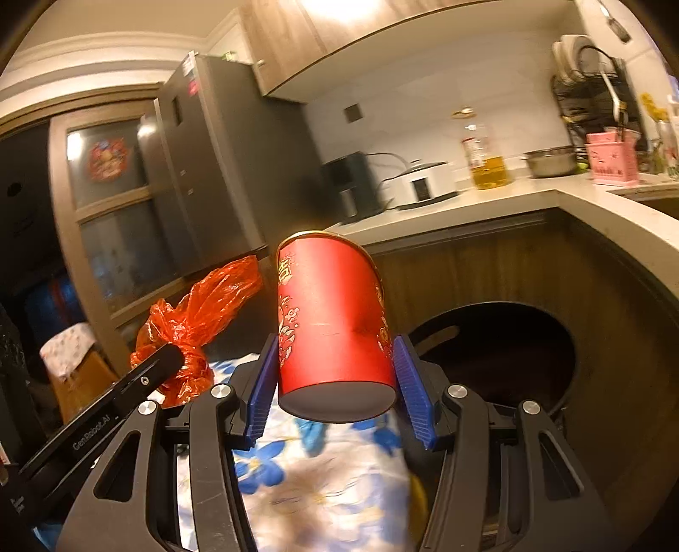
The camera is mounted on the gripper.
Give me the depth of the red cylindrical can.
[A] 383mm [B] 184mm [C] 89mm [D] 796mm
[C] 89mm
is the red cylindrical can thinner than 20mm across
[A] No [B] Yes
[A] No
